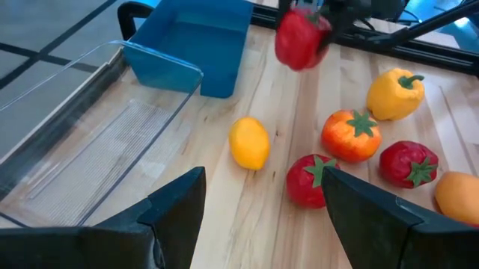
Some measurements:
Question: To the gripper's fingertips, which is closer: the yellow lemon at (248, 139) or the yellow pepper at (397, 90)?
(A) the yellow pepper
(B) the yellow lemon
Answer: B

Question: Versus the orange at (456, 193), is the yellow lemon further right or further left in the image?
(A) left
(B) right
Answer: A

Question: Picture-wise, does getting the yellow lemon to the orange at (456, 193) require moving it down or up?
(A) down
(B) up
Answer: A

